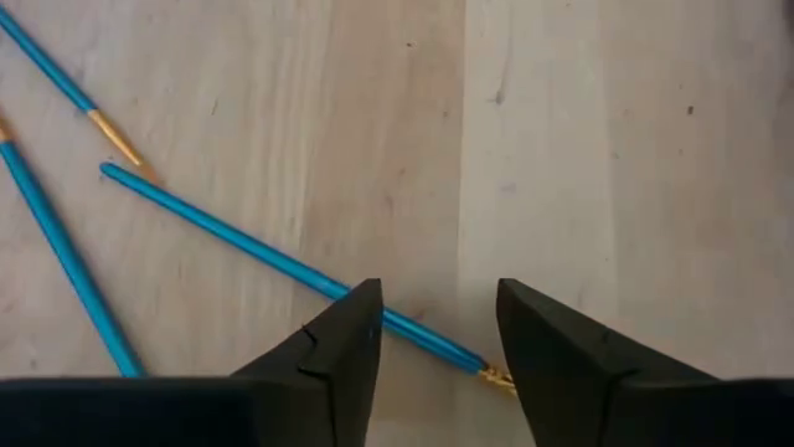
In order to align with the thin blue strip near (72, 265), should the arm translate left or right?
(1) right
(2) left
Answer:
2
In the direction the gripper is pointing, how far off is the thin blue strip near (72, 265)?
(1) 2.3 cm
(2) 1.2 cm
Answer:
2
